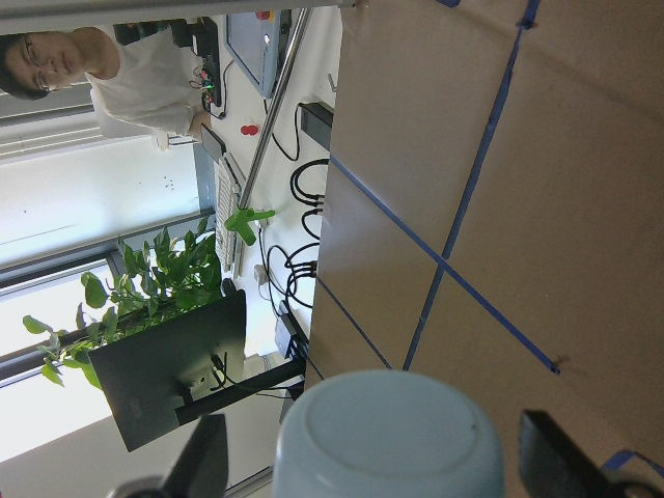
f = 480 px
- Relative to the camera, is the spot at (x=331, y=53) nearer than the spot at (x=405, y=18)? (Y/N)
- N
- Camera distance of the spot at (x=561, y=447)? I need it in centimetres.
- 12.1 centimetres
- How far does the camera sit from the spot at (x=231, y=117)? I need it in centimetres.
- 115.4 centimetres
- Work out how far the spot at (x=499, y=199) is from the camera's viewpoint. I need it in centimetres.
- 44.2 centimetres
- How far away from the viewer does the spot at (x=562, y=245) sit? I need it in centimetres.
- 39.9 centimetres
